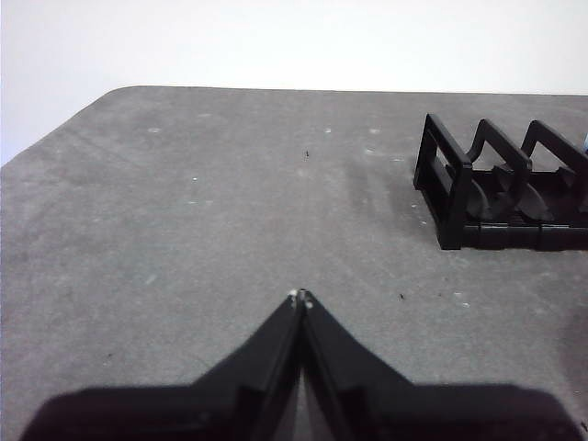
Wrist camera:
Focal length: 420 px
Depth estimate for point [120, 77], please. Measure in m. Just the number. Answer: 0.736
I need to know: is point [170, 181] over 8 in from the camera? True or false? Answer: true
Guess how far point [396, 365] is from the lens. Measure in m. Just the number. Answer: 0.254
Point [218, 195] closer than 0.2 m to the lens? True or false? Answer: false
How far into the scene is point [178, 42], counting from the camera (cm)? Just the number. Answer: 70.8
